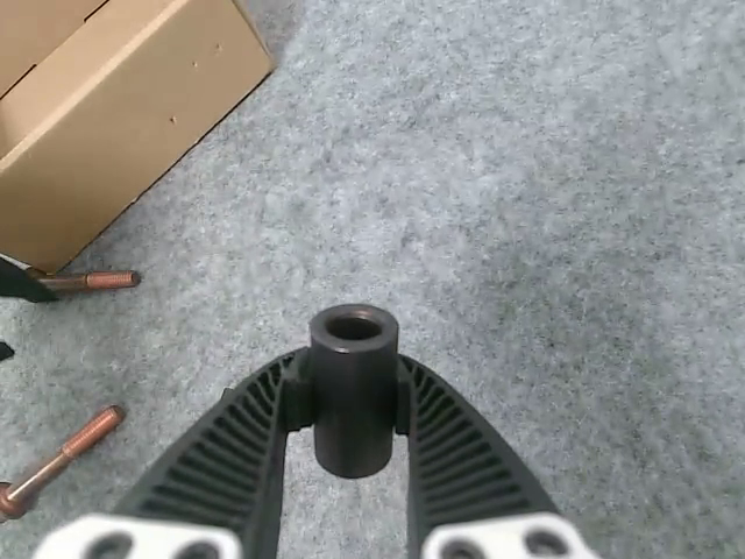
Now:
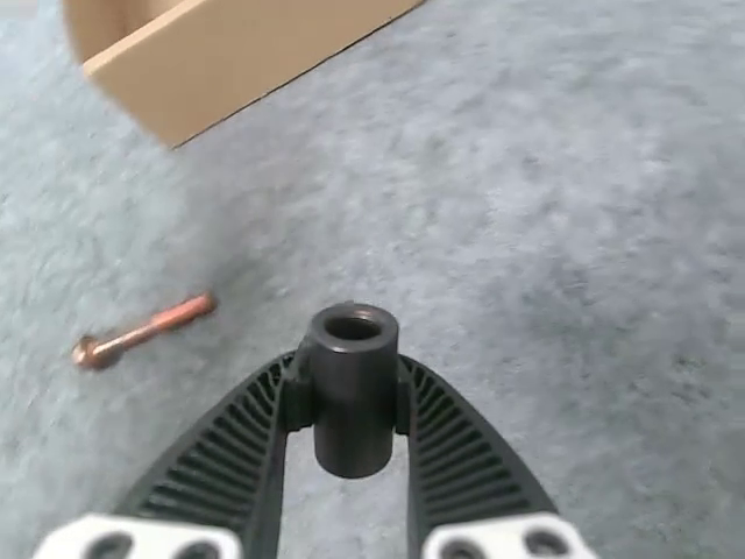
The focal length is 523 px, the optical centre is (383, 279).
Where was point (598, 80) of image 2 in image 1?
[424, 117]
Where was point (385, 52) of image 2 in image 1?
[236, 135]
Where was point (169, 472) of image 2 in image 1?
on the gripper
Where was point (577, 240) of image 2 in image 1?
[440, 261]
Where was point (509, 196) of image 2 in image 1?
[373, 237]
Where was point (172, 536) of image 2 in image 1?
on the gripper
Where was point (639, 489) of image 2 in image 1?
[545, 473]
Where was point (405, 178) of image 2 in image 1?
[278, 245]
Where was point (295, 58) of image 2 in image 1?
[151, 161]
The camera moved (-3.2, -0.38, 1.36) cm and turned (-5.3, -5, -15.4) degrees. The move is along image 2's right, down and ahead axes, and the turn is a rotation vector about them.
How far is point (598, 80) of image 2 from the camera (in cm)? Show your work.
In image 1: (424, 117)
Lens distortion: small
With the camera's turn undone = (424, 117) rotated by (5.3, 5, 15.4) degrees = (522, 84)
Parallax in x = 522 - 598 = -76 px
Pixels from centre = 522 - 383 = 139 px
Depth = (focal length * move right - pixels from centre * move ahead) / parallax = (523 * (-3.2) - 139 * 1.36) / (-76) = (-1673.6 - 189.04) / (-76) = -1862.64 / (-76) = 24.5 cm
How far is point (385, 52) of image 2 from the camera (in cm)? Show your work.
In image 1: (236, 135)
Lens distortion: small
With the camera's turn undone = (236, 135) rotated by (5.3, 5, 15.4) degrees = (330, 56)
Parallax in x = 330 - 385 = -55 px
Pixels from centre = 330 - 383 = -53 px
Depth = (focal length * move right - pixels from centre * move ahead) / parallax = (523 * (-3.2) - (-53) * 1.36) / (-55) = (-1673.6 - (-72.08)) / (-55) = -1601.52 / (-55) = 29.1 cm
